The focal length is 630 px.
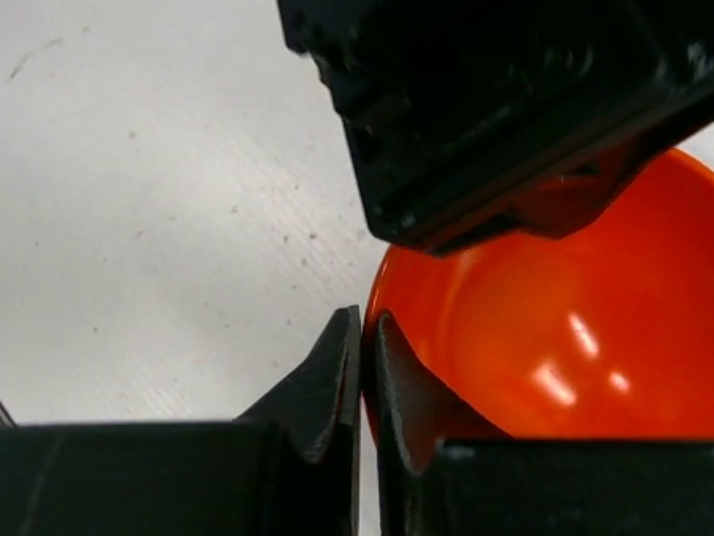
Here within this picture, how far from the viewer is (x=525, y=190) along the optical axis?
0.094 metres

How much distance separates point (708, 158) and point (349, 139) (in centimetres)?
35.3

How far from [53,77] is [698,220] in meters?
0.393

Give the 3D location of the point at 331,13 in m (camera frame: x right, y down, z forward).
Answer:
(-0.004, -0.037, 0.089)

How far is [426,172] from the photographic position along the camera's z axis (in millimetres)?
96

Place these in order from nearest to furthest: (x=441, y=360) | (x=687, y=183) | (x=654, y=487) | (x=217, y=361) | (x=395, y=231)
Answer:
(x=654, y=487) < (x=395, y=231) < (x=687, y=183) < (x=441, y=360) < (x=217, y=361)

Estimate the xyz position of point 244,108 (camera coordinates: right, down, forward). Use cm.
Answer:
(-7.2, -10.1, 39.3)

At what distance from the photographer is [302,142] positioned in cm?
38.5

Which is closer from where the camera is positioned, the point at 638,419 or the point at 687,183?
the point at 687,183

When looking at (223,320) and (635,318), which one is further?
(223,320)

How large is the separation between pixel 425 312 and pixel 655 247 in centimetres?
6.8

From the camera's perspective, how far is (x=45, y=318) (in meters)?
0.354

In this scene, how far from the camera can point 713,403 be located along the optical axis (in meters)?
0.175

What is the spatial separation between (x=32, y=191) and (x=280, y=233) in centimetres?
15.5

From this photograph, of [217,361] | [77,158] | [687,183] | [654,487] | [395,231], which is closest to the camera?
[654,487]

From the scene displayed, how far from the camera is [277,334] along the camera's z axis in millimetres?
349

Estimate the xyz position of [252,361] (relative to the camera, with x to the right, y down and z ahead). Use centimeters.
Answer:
(-5.7, 5.1, 34.5)

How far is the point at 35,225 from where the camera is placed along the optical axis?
0.372 meters

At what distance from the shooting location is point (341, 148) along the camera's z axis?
1.258 ft

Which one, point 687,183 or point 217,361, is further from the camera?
point 217,361

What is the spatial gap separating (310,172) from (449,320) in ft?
0.721

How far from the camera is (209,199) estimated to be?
37.5 cm

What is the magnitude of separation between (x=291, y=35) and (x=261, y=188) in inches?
10.83
